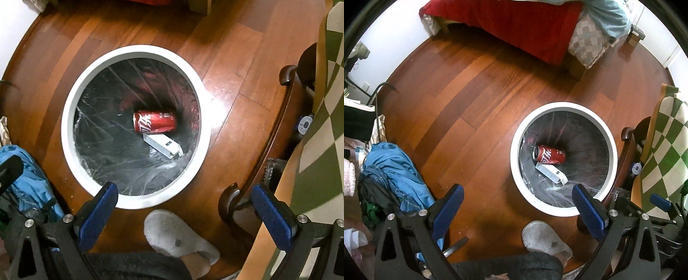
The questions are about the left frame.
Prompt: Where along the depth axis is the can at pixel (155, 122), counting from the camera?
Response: 39.9cm, roughly.

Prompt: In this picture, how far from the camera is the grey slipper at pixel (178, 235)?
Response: Depth: 38.3cm.

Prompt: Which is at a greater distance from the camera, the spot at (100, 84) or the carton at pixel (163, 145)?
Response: It would be the carton at pixel (163, 145).

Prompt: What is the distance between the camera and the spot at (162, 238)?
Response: 38.6cm from the camera.

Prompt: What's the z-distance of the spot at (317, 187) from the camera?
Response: It's about 11.6cm away.

